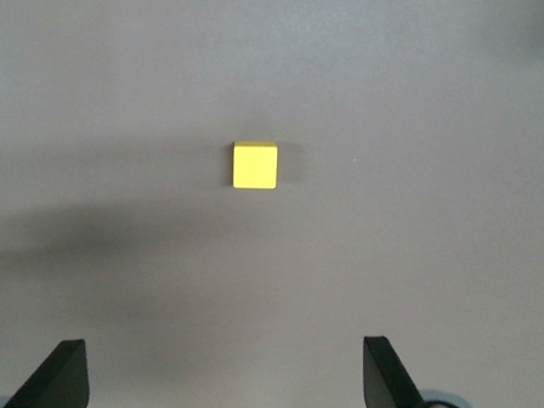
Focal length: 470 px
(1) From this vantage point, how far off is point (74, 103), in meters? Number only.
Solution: 0.555
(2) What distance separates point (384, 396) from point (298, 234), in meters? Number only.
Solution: 0.483
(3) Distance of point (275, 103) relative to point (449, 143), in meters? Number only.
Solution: 0.226
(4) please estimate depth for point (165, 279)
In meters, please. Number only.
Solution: 0.622
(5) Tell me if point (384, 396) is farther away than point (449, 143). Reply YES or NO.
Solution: NO
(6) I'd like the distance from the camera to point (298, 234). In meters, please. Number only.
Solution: 0.616
